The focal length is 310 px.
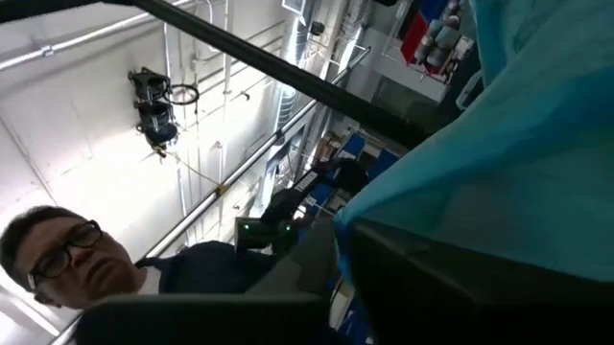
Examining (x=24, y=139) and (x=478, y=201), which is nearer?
(x=478, y=201)

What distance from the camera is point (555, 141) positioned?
0.09 meters

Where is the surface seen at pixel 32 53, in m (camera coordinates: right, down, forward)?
(-1.677, -0.738, 1.867)

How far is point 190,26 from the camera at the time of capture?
0.68m

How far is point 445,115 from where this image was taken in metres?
2.50

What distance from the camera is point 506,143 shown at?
0.299ft

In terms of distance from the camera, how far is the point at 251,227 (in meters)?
0.65

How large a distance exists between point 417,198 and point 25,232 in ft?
2.49

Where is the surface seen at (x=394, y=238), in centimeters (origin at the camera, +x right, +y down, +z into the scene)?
(2.0, 1.5, 7.4)

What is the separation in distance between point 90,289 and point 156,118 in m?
2.58

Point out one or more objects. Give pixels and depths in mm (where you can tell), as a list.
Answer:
- person [66,259]: 573 mm
- film [499,144]

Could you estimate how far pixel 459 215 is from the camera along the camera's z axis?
9.2 centimetres

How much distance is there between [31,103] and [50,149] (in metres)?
0.39

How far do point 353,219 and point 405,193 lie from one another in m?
0.02

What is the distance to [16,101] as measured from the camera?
1981 mm

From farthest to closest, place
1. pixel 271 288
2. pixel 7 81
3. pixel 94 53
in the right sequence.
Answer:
1. pixel 94 53
2. pixel 7 81
3. pixel 271 288

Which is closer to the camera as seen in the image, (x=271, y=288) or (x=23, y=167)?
(x=271, y=288)

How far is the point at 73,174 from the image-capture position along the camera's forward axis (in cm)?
255.4
